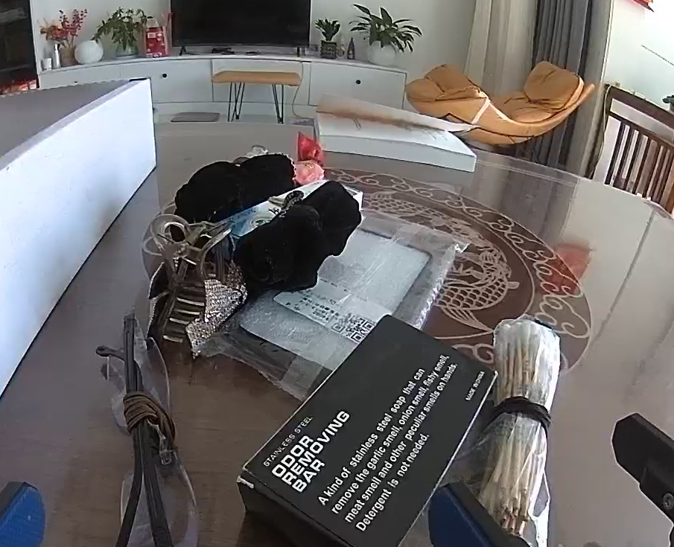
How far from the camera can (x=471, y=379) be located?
18.8cm

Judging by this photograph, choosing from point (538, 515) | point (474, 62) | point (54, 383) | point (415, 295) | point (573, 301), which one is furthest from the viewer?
point (474, 62)

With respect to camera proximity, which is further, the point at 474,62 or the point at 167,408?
the point at 474,62

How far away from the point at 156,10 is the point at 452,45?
1971 millimetres

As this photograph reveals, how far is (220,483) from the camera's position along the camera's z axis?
171mm

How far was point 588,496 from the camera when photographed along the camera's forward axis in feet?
0.628

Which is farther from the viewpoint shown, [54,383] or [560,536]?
[54,383]

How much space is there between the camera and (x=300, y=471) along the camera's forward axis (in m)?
0.144

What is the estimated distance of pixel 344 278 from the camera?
294mm

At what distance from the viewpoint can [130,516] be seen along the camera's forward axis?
0.133 meters

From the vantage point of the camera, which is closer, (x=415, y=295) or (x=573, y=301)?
(x=415, y=295)

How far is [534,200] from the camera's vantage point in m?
0.552

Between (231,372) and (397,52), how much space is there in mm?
3017

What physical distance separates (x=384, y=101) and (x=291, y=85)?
0.666 m

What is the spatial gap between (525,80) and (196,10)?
212.5 centimetres

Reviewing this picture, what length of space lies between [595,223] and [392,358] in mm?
489

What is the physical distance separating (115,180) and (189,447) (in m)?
0.259

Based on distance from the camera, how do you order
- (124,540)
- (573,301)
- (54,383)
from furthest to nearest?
1. (573,301)
2. (54,383)
3. (124,540)

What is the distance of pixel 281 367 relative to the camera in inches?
8.77

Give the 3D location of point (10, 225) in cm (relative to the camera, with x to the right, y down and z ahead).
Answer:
(-16.1, -3.2, 18.9)

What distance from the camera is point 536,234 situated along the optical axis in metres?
0.456

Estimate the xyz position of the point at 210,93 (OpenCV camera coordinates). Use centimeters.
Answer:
(-75.2, -119.5, 274.8)

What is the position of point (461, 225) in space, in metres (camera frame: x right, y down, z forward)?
(0.121, -0.048, 0.432)
